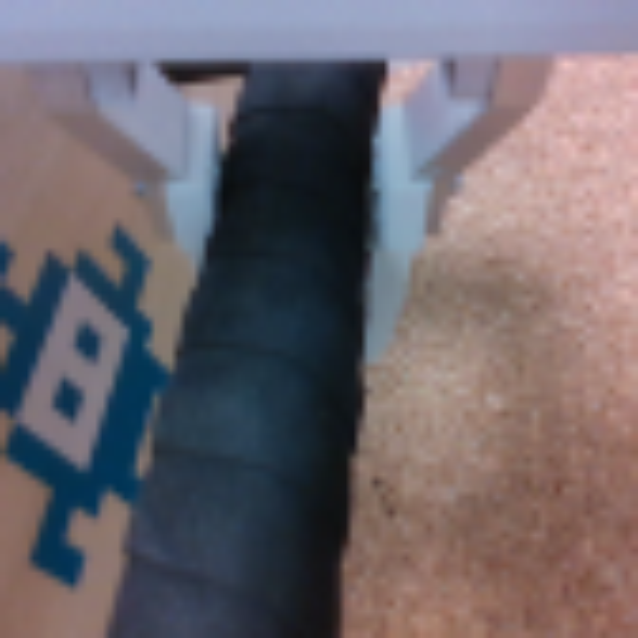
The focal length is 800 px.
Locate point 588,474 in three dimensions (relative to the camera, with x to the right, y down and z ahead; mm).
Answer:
(79, 47, 243)

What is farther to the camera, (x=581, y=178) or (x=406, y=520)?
(x=581, y=178)

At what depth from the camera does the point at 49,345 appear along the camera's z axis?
15.3 cm

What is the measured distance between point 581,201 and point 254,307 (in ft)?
0.644

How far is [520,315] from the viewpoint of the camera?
28.3 centimetres

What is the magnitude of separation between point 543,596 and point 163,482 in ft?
0.467

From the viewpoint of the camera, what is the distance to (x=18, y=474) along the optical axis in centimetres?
14.2

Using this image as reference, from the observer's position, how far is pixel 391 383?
28.4 cm

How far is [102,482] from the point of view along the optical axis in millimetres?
157

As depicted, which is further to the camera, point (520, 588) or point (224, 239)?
point (520, 588)

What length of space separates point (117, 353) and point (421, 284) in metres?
0.160

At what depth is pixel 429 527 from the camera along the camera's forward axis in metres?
0.250

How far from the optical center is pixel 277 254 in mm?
151

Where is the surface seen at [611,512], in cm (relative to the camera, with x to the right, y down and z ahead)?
(8.3, 5.6, 23.5)

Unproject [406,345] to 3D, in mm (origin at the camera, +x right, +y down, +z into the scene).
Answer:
(29, 9, 290)

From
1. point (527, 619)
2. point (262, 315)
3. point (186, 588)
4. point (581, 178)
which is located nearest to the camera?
point (186, 588)

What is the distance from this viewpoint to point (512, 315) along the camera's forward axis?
0.932 ft

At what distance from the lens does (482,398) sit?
27.0 cm

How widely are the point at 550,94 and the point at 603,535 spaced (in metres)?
0.187

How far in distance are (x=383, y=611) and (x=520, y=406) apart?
79 millimetres

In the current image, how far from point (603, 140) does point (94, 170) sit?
0.215 meters

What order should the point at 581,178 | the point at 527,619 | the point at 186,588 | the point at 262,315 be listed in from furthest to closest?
the point at 581,178, the point at 527,619, the point at 262,315, the point at 186,588

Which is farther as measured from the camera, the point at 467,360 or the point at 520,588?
the point at 467,360
